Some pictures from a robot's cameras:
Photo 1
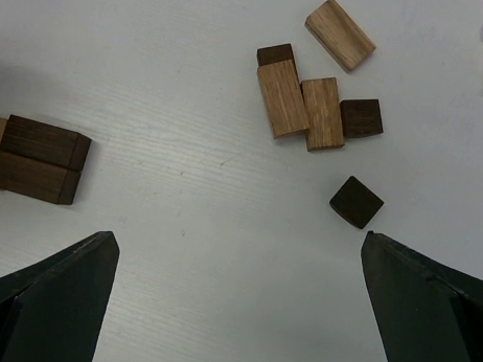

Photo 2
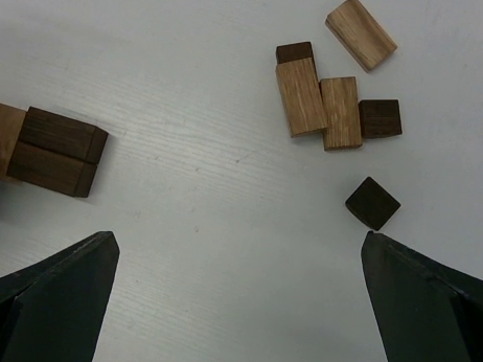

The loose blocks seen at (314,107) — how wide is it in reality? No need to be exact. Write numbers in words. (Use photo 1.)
One inch
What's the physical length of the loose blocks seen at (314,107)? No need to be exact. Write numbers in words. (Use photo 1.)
Two inches
